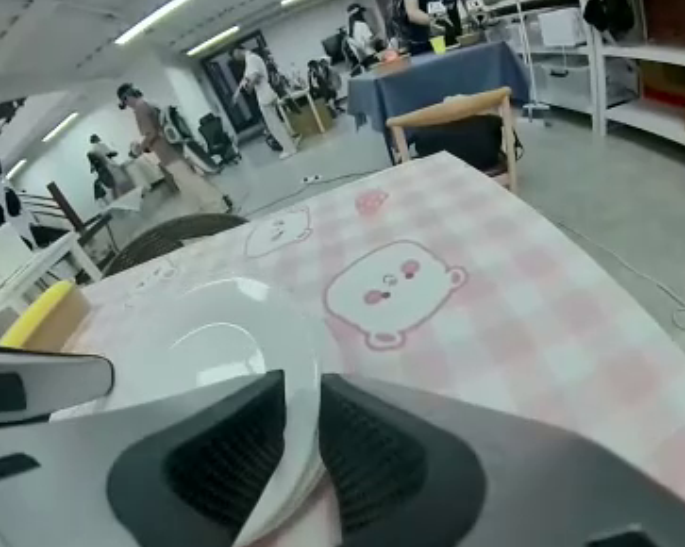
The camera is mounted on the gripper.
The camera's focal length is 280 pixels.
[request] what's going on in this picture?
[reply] a gripper is holding the edge of a white plate over a table with a pink checkered cover, in a big room where several people are standing around other tables.
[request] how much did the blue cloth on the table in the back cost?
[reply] i can't tell its price from a photo.
[request] Length of the straight line joining the plate located at [191, 351] and the surface at [550, 151]?
[reply] About 2300 millimeters.
[request] If I'm looking through this camera, how far away is the surface at [321, 65]?
[reply] About 4372 millimeters.
[request] Compared with the surface at [497, 372], is the surface at [46, 310] closer to the camera?
[reply] No.
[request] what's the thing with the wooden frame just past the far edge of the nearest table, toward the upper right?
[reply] it's a chair with a curved wooden back.
[request] The plate located at [191, 351] or the surface at [314, 132]: which one is farther away from the camera?
[reply] The surface at [314, 132].
